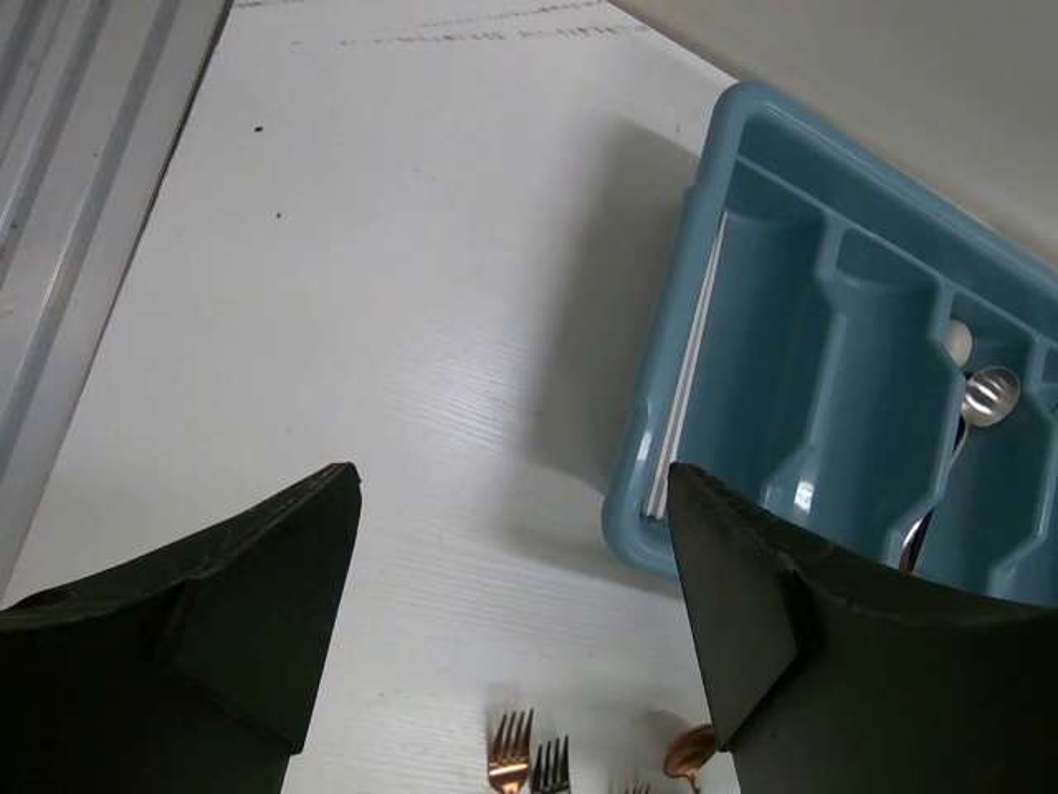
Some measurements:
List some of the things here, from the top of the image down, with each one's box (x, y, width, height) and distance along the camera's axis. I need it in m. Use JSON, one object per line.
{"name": "blue plastic cutlery tray", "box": [602, 83, 456, 524], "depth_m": 0.433}
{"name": "metal spoon", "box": [899, 366, 123, 206], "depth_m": 0.525}
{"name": "metal fork", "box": [488, 710, 46, 84], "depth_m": 0.405}

